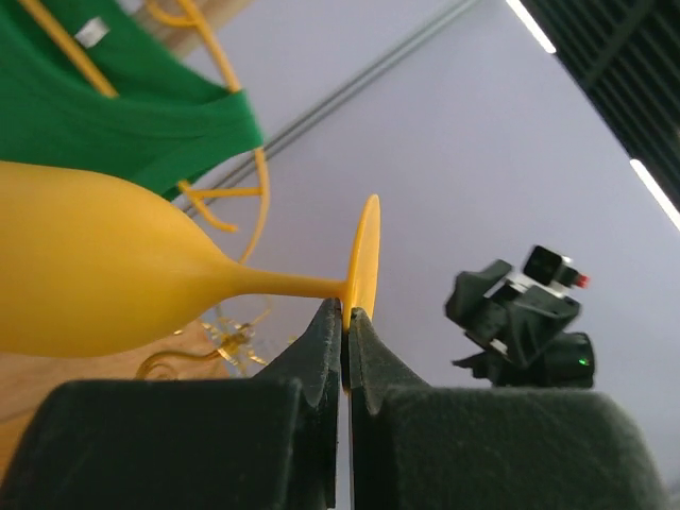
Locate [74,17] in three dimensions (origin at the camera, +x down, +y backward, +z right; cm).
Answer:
(-17.2, -29.2, -19.4)

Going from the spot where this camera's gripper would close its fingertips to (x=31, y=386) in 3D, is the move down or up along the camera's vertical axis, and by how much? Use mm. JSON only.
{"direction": "down", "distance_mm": 151}

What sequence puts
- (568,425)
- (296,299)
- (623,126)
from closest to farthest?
(568,425)
(296,299)
(623,126)

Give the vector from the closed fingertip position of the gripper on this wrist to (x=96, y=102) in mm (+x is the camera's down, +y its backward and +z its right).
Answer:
(-133, -152, -183)

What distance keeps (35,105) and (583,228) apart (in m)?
0.848

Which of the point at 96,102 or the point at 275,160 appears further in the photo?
the point at 275,160

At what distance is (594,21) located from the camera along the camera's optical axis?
217.8cm

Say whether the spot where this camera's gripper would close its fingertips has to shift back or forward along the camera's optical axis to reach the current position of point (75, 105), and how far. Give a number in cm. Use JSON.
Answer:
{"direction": "forward", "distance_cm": 15.3}

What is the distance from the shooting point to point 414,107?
2.855 feet

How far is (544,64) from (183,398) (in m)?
0.956

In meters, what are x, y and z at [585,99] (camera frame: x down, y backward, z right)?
(-0.307, -0.790, 0.462)

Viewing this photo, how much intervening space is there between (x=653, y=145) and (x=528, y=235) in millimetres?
2301

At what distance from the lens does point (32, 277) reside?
12.4 centimetres

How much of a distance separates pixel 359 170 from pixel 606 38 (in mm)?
2085

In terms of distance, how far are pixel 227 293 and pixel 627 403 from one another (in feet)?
2.938

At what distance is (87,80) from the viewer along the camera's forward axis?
304 millimetres

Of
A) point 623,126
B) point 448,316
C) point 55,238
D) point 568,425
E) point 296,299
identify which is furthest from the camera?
point 623,126

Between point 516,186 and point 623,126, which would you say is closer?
point 516,186

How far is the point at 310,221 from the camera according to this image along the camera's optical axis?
3.071 ft

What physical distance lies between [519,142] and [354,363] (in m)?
0.844

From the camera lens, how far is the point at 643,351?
0.775 m

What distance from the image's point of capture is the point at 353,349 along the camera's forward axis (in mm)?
100

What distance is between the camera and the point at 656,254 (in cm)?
76.8

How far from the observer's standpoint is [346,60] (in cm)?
83.5

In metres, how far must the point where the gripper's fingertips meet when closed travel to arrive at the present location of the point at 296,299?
0.809

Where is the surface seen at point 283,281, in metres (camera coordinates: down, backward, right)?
(0.008, -0.151, -0.023)

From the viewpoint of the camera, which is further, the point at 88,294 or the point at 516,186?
the point at 516,186
